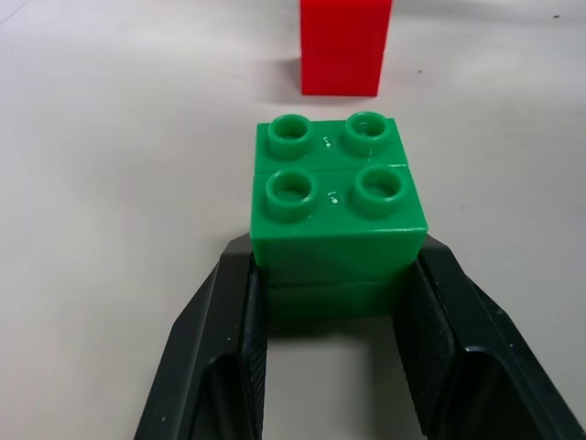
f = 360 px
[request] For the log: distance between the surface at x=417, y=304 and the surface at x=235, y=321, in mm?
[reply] 37
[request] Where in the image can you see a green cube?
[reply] x=337, y=210
